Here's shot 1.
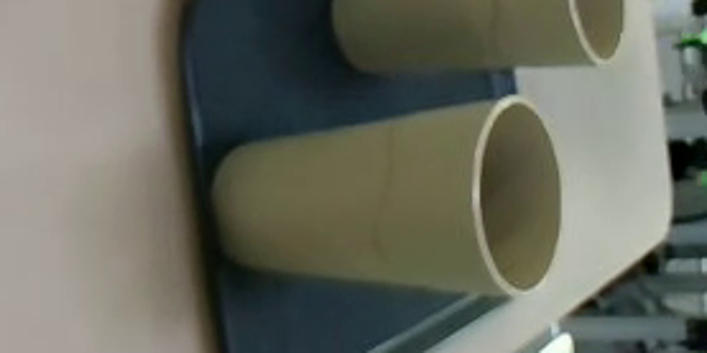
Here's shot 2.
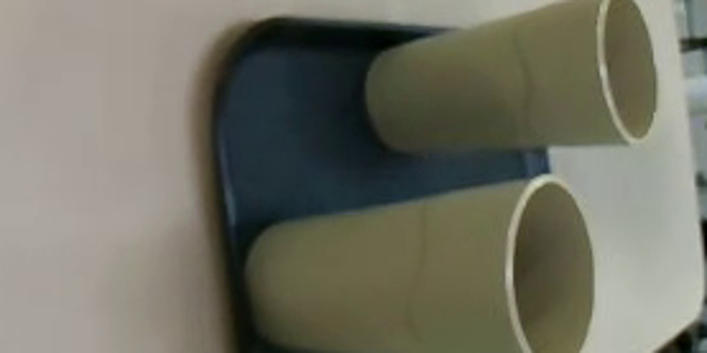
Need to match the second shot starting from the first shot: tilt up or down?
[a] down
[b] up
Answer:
b
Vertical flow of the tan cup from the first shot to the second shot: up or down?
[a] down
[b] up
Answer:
a
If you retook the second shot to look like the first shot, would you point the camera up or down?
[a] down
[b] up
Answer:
a
